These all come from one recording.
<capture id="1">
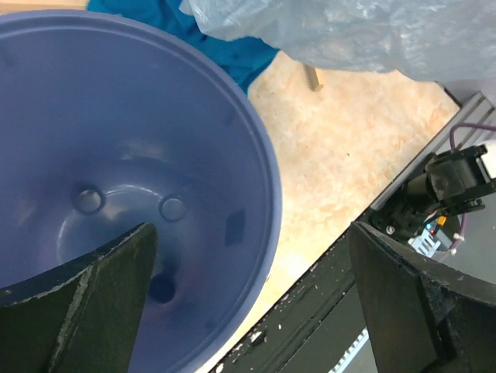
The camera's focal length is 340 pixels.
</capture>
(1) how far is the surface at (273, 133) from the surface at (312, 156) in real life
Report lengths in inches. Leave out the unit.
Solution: 3.0
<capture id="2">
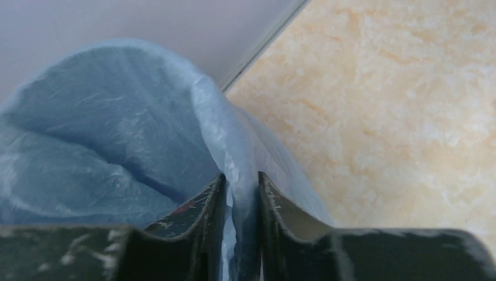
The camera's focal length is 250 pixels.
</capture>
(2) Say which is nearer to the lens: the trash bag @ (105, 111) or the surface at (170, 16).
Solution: trash bag @ (105, 111)
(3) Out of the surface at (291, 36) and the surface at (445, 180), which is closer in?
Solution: surface at (445, 180)
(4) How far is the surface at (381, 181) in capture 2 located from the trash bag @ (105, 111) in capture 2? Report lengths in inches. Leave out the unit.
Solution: 13.6
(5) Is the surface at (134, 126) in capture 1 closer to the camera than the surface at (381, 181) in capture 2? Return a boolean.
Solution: true
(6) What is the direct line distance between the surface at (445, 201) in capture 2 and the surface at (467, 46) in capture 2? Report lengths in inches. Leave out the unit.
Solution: 9.0
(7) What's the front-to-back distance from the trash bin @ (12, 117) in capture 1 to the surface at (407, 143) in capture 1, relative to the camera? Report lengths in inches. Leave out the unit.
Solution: 14.4
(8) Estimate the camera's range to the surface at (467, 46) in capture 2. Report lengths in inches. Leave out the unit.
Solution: 14.4
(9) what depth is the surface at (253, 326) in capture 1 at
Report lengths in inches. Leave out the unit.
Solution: 17.9
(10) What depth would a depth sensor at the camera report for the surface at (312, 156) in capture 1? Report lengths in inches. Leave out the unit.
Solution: 21.8
